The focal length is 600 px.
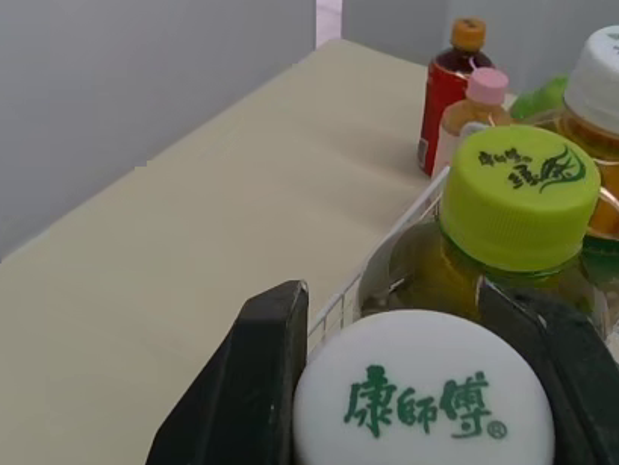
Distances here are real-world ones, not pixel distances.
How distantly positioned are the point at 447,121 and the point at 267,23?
0.482 m

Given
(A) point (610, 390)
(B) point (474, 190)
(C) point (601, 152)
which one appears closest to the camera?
(A) point (610, 390)

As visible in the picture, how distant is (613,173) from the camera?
161mm

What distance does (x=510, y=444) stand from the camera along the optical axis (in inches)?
2.53

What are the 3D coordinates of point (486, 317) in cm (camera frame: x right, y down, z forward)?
(2.7, 1.3, 9.0)

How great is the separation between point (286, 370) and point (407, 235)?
7.9 cm

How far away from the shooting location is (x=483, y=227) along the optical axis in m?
0.109

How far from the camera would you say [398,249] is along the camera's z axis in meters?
0.141

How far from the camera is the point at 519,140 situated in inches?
4.66

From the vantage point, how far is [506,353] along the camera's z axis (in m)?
0.072

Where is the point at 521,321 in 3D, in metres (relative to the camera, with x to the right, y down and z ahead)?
(0.029, 0.012, 0.079)

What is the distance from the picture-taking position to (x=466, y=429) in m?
0.066

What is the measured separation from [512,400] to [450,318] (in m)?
0.014

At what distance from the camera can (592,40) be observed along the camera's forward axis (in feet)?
0.504

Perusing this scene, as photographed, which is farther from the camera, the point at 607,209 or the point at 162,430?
the point at 607,209

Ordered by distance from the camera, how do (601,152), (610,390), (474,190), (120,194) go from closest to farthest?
(610,390), (474,190), (601,152), (120,194)

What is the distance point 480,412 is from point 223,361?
0.101ft

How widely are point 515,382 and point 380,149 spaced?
0.565 meters

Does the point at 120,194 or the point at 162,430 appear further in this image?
the point at 120,194

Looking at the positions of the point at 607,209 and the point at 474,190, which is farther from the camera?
the point at 607,209

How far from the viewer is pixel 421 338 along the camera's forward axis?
7.6 cm

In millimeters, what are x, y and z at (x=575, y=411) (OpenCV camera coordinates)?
(29, 19, 62)
